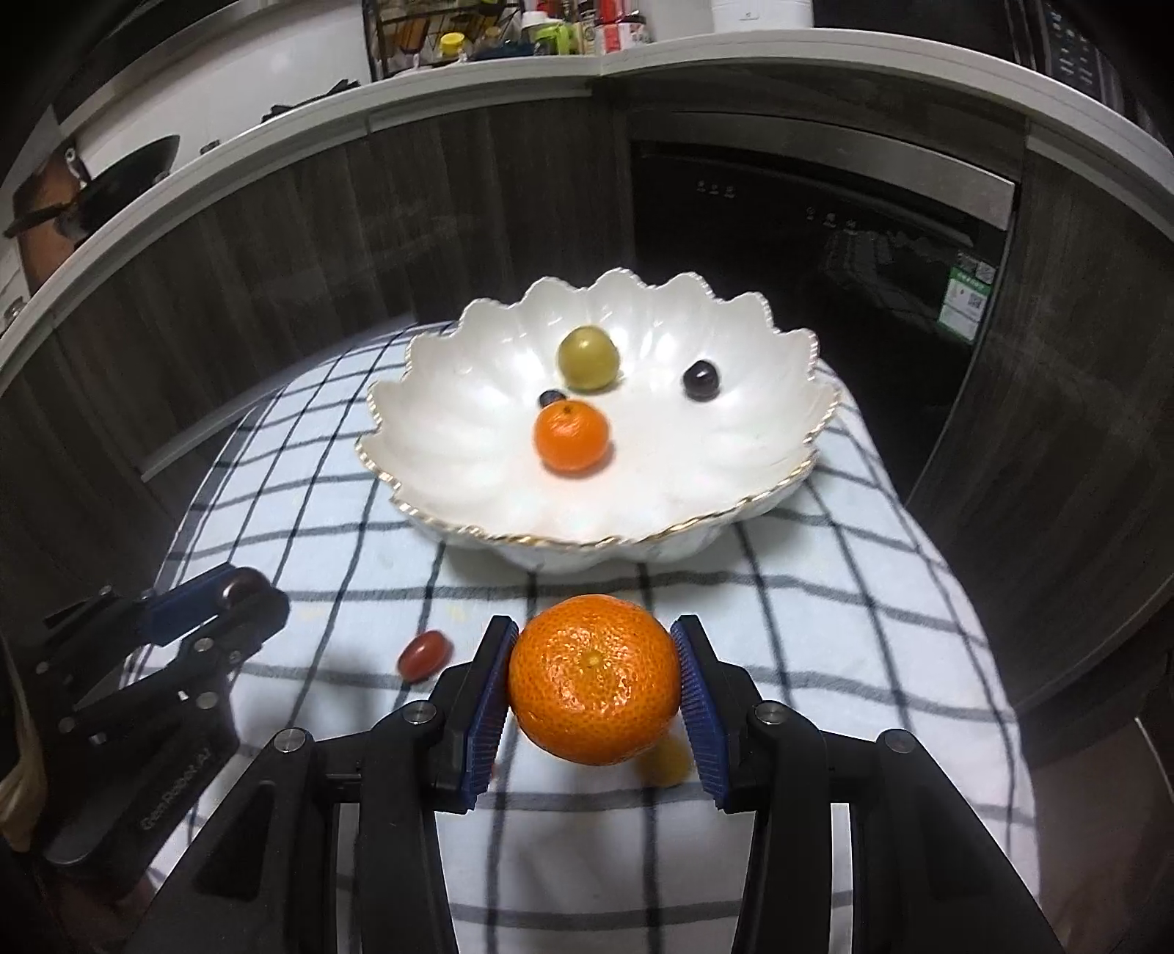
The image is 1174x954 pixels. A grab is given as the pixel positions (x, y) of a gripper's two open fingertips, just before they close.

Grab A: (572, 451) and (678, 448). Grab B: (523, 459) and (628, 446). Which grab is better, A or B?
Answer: B

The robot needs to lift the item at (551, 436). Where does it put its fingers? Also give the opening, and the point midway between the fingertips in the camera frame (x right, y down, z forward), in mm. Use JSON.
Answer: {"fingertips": [[526, 447], [628, 446]], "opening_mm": 66, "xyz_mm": [-10, -38, 286]}

